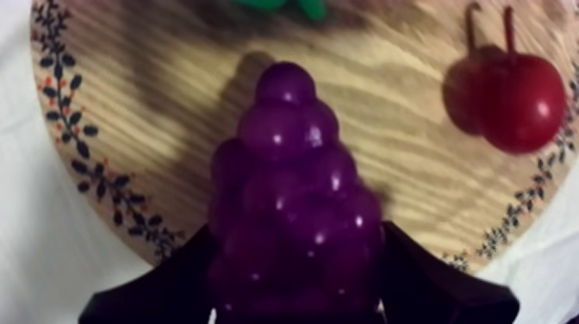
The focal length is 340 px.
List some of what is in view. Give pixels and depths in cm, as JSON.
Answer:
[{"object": "round wooden board", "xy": [130, 104], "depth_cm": 13.5}]

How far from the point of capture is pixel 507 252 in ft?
0.65

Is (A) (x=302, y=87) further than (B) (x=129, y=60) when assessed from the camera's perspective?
No

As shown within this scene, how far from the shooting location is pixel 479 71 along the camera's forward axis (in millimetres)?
135

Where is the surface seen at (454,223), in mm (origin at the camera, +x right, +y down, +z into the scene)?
(96, 34, 175)

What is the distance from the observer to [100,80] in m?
0.13

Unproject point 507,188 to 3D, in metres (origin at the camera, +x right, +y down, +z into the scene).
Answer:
(0.131, 0.014, 0.170)

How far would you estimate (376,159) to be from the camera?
6.27 inches

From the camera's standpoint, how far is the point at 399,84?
147mm

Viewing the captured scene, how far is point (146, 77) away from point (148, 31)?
0.02 metres

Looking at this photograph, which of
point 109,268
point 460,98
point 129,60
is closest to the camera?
point 129,60

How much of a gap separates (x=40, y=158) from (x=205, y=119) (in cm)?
10.0

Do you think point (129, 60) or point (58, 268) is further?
point (58, 268)

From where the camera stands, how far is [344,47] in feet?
0.46

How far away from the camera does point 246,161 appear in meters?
0.10

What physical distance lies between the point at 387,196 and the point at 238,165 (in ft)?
0.30

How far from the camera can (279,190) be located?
96 millimetres
